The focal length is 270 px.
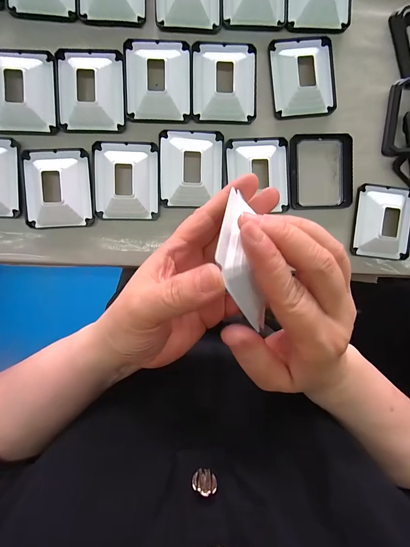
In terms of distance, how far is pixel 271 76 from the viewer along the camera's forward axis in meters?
0.289

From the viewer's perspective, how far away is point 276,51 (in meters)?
0.290

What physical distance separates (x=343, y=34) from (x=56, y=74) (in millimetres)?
306

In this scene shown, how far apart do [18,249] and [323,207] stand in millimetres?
336

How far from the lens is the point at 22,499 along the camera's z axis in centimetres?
16.7

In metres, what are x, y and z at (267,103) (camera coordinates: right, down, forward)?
(0.068, -0.183, 0.292)

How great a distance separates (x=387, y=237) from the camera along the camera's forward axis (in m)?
0.293

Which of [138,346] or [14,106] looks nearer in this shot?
[138,346]

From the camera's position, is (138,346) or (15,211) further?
(15,211)

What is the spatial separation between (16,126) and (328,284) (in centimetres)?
32.8

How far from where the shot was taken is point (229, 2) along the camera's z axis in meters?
0.285

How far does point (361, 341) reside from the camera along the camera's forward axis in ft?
1.740

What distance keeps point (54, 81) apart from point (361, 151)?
1.086ft

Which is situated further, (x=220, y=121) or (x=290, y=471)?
(x=220, y=121)

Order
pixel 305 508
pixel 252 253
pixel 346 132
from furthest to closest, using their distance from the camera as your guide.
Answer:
pixel 346 132
pixel 305 508
pixel 252 253

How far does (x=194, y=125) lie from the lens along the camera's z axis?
0.291 m

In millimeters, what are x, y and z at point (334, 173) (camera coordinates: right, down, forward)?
(144, -111, 303)

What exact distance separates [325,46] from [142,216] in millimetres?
267

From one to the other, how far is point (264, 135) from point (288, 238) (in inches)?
8.20

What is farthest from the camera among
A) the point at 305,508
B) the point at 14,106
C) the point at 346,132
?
the point at 346,132

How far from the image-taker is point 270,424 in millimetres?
187

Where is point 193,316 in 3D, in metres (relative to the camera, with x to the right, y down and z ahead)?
(-0.009, 0.031, 0.197)

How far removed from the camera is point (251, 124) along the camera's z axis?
0.967 feet
